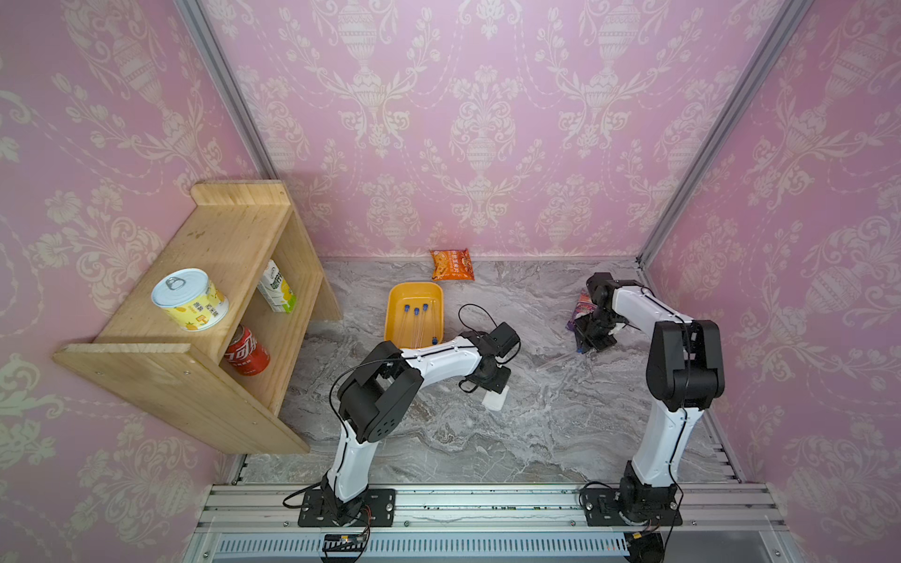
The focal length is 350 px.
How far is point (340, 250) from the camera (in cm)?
124.8
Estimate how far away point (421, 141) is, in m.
0.934
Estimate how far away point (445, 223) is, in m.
1.142
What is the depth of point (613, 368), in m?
0.965
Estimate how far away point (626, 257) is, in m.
1.272
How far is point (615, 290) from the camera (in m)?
0.731
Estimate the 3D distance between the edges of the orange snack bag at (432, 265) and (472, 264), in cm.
13.9
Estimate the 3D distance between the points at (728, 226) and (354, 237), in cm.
109.1
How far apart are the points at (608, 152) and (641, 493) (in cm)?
82.4
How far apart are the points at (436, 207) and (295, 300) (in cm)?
49.9
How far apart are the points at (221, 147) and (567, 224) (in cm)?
97.6
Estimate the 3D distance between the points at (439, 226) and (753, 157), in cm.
83.2
